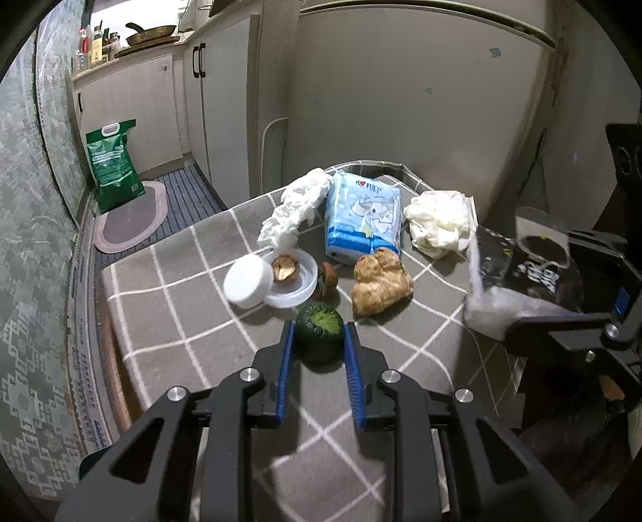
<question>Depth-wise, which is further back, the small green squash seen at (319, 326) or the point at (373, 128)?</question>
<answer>the point at (373, 128)</answer>
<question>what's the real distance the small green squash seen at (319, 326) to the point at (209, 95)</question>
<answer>81.0 centimetres</answer>
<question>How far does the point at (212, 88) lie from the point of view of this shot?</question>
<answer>54.0 centimetres</answer>
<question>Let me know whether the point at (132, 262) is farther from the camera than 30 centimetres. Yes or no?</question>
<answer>no</answer>
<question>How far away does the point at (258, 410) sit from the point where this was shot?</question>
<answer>6.6 centimetres</answer>
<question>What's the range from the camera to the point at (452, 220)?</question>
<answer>17.5 centimetres</answer>
